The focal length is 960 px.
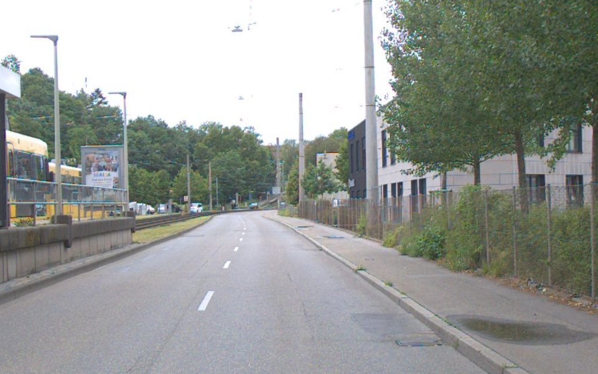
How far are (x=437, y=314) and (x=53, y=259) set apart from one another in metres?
10.6

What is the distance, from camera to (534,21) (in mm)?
14657

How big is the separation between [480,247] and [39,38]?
1091 cm

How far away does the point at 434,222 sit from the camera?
952 inches

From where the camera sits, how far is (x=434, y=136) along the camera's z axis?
23456 mm

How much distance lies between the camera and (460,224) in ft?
68.7

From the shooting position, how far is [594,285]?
13443 millimetres

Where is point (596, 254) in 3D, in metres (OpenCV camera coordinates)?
(4.05, 0.88, 13.06)

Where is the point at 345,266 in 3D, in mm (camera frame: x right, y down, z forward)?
(1157, 1887, 23707)

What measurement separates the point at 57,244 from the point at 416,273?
7.80 m

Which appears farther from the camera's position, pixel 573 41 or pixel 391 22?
pixel 391 22

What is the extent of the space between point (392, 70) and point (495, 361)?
1895cm

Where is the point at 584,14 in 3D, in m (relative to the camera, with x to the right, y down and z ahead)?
(4.74, -2.73, 15.97)

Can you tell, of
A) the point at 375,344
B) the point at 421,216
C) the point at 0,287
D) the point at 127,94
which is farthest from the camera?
the point at 127,94

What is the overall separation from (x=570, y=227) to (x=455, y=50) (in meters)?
6.19

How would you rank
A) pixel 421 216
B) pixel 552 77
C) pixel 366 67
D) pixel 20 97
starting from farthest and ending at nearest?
pixel 366 67 > pixel 421 216 > pixel 20 97 > pixel 552 77

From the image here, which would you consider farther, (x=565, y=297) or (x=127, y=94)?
(x=127, y=94)

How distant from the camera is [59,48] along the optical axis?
22.2 metres

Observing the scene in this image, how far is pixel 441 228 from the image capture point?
23.8 m

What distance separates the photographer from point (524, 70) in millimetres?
13990

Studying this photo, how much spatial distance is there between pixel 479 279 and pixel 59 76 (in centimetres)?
1081

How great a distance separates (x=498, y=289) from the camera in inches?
612
